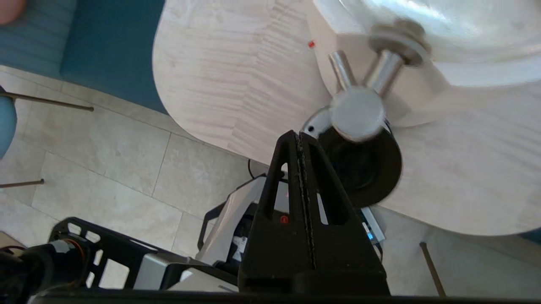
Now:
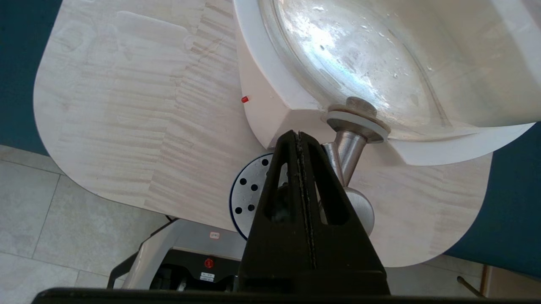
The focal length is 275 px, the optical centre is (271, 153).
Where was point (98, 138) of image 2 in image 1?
[195, 89]
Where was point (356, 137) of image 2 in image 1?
[394, 56]
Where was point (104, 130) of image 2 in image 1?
[200, 83]
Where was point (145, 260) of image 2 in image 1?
[231, 211]
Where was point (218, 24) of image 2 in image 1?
out of view
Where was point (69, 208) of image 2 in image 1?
[177, 161]
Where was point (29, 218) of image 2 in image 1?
[150, 166]
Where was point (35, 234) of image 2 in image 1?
[153, 179]
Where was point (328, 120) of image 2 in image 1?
[370, 43]
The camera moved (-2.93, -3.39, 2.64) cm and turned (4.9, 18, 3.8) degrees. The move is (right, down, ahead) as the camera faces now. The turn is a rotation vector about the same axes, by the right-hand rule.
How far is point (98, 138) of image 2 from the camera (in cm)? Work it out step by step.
Match in image 1: (195, 89)
Lens distortion: small
Corrected for the turn = (195, 89) rotated by (-4.9, -18, -3.8) degrees = (88, 115)
Disparity in y = 115 - 138 = -23 px
Pixels from centre = 115 - 153 = -38 px
Depth = (focal length * move down - pixels from centre * move ahead) / disparity = (275 * (-3.39) - (-38) * 2.64) / (-23) = (-932.25 - (-100.32)) / (-23) = -831.93 / (-23) = 36.2 cm
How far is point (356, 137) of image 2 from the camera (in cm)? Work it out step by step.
Match in image 1: (394, 56)
Lens distortion: small
Corrected for the turn = (394, 56) rotated by (-4.9, -18, -3.8) degrees = (294, 84)
Disparity in x = 294 - 356 = -62 px
Pixels from centre = 294 - 271 = 23 px
Depth = (focal length * move right - pixels from centre * move ahead) / disparity = (275 * (-2.93) - 23 * 2.64) / (-62) = (-805.75 - 60.72) / (-62) = -866.47 / (-62) = 14.0 cm
